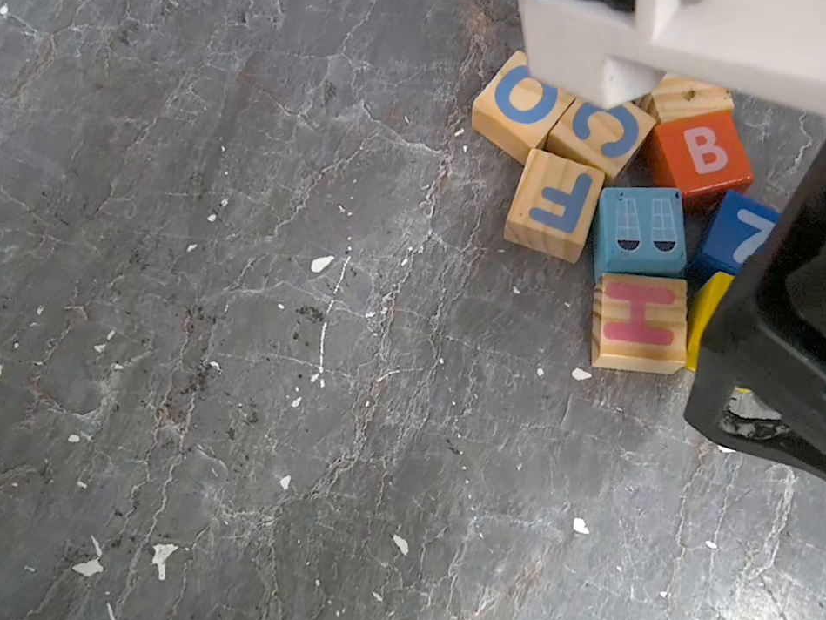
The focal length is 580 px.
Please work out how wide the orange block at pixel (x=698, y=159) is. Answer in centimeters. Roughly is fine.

3 centimeters

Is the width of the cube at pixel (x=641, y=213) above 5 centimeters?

no

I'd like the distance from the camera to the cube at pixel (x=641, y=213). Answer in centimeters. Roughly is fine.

21 centimeters

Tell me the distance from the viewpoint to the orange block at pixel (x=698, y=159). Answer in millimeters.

218 millimeters

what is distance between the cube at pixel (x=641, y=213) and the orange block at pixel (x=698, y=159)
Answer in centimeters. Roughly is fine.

3 centimeters

